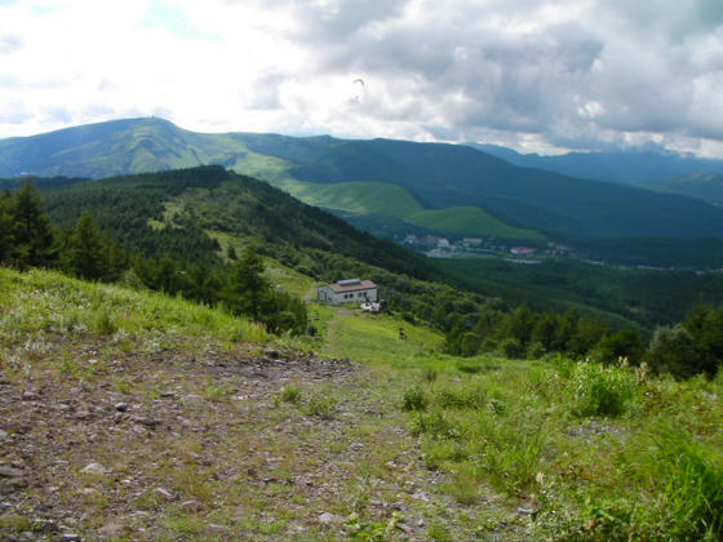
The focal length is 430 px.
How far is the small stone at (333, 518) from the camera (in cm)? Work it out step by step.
Endpoints: (317, 518), (345, 518)
True span ≈ 34.3 cm
Span in the image = 345 - 317 = 28 px
Distance from the camera = focal length × true span / span in the image = 430 × 34.3 / 28 = 526.7 cm
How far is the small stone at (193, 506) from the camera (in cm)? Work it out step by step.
Endpoints: (181, 506), (202, 506)
True span ≈ 26.7 cm
Span in the image = 202 - 181 = 21 px
Distance from the camera = focal length × true span / span in the image = 430 × 26.7 / 21 = 546.7 cm
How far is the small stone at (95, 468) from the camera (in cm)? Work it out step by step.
Endpoints: (81, 469), (106, 471)
True span ≈ 33.0 cm
Span in the image = √((106 - 81)² + (471 - 469)²) = 25 px
Distance from the camera = focal length × true span / span in the image = 430 × 33.0 / 25 = 567.6 cm
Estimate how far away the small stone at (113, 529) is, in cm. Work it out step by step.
Endpoints: (98, 530), (123, 530)
True span ≈ 26.3 cm
Span in the image = 123 - 98 = 25 px
Distance from the camera = focal length × true span / span in the image = 430 × 26.3 / 25 = 452.4 cm
